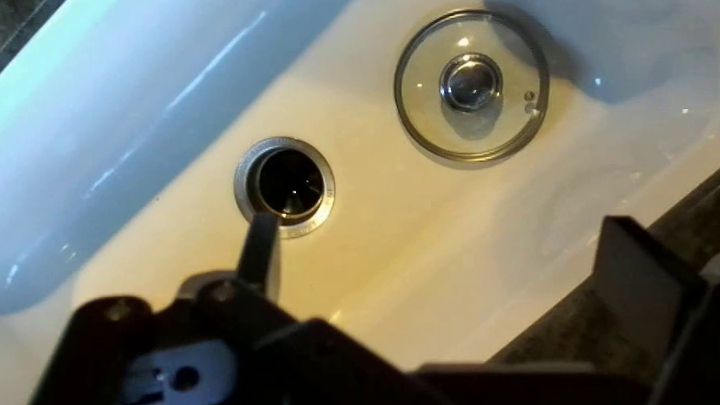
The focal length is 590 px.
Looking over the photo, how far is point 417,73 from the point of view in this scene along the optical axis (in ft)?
2.017

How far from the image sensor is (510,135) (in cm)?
61.2

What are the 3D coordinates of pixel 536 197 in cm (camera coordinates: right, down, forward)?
(17.7, -0.6, 60.4)

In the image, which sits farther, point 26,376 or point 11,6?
point 26,376

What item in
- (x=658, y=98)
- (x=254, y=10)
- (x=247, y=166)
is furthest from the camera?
(x=247, y=166)

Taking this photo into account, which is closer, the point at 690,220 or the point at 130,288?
the point at 690,220

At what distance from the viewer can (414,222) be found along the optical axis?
2.096ft

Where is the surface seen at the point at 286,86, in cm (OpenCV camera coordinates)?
(-8.0, -12.7, 63.0)

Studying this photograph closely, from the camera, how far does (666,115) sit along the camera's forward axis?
1.655 ft

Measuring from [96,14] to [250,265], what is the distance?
39.5 centimetres

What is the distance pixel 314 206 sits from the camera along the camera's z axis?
25.78 inches

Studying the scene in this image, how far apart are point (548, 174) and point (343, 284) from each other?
245mm

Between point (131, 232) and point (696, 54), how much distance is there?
0.575m

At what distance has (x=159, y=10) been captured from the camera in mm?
493

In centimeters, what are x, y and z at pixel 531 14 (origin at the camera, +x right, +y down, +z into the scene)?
(17.0, -18.8, 58.9)

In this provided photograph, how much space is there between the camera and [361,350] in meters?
0.093

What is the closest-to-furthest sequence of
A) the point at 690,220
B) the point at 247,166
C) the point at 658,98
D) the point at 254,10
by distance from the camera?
the point at 690,220, the point at 658,98, the point at 254,10, the point at 247,166

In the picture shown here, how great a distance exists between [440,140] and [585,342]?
268mm

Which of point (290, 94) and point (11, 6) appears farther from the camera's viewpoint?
point (290, 94)

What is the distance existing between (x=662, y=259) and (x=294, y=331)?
8.8cm

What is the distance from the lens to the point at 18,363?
630 mm

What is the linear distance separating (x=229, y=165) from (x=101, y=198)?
0.491ft

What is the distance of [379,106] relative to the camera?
24.70 inches
